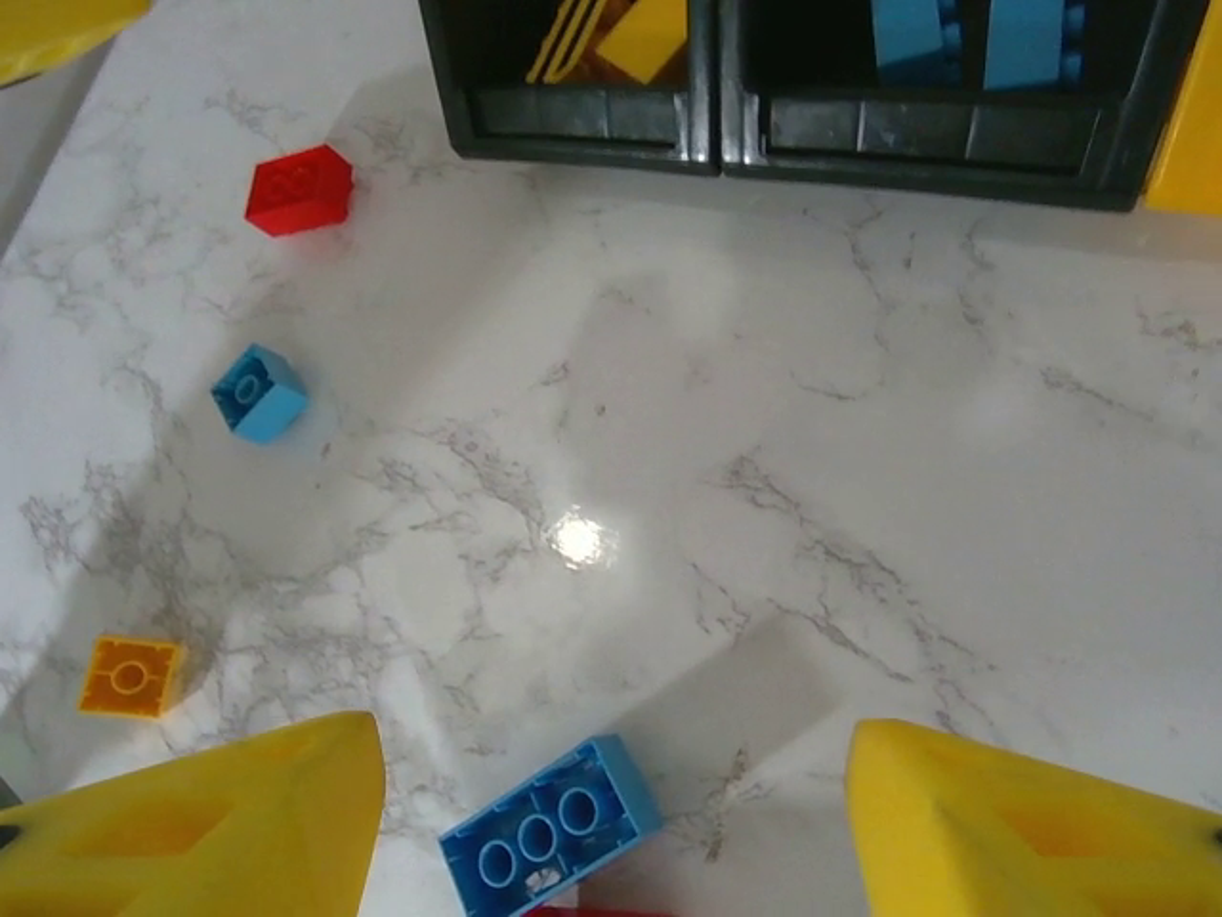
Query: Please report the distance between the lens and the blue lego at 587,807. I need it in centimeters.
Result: 22.5 cm.
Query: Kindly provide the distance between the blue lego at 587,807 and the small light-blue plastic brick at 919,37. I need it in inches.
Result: 10.0 in.
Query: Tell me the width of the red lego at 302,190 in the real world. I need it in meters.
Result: 0.036 m.
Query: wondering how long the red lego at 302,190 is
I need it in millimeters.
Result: 52 mm.
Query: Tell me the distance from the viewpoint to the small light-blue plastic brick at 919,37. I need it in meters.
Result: 0.227 m.
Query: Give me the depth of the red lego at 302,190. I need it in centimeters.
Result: 35.6 cm.
